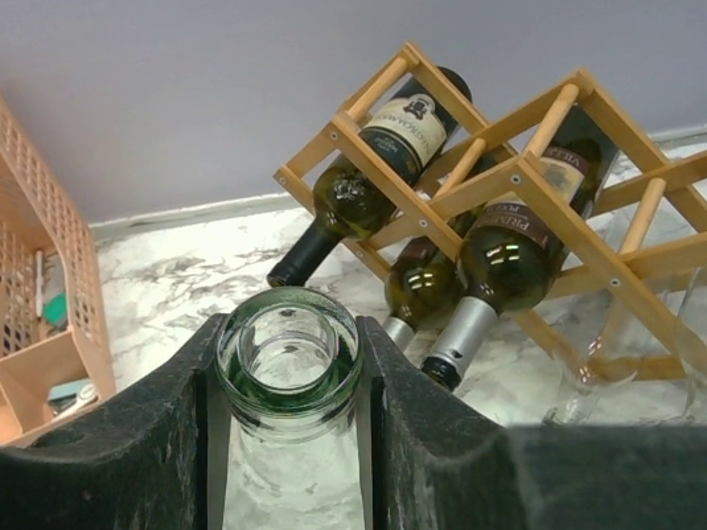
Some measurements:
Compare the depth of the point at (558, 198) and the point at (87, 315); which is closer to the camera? the point at (558, 198)
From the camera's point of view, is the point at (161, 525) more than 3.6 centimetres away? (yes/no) yes
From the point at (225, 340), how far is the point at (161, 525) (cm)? 5.1 centimetres
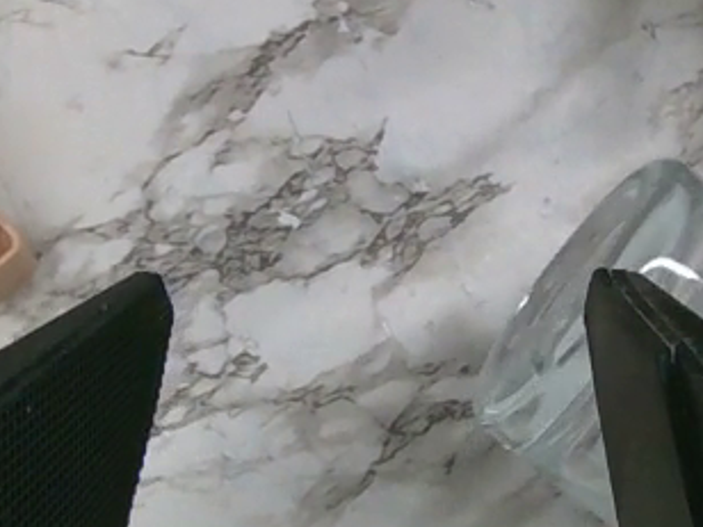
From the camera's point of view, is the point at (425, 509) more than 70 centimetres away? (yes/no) no
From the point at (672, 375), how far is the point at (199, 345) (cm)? 29.0 centimetres
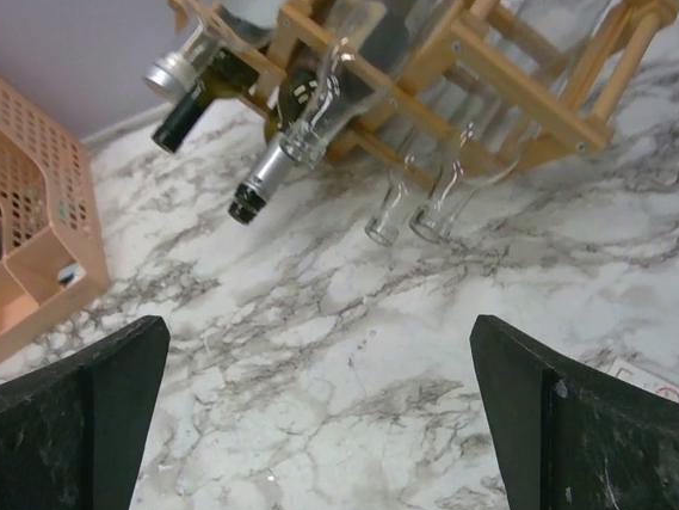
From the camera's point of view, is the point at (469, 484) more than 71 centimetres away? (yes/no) no
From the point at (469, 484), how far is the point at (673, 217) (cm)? 28.7 centimetres
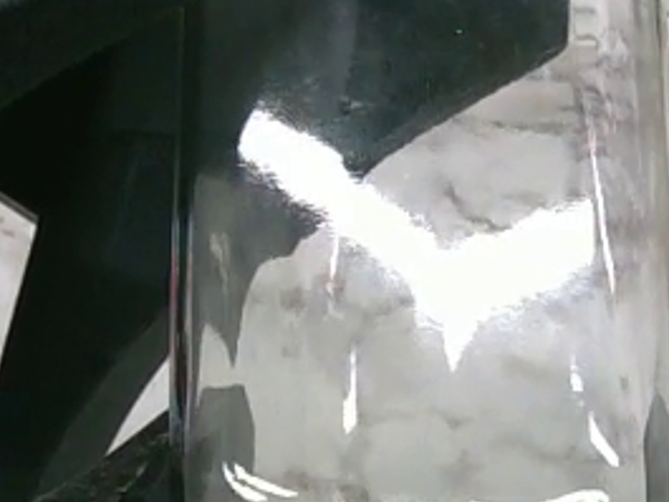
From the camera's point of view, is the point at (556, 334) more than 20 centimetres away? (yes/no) no
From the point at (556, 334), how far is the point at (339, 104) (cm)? 3.5 centimetres
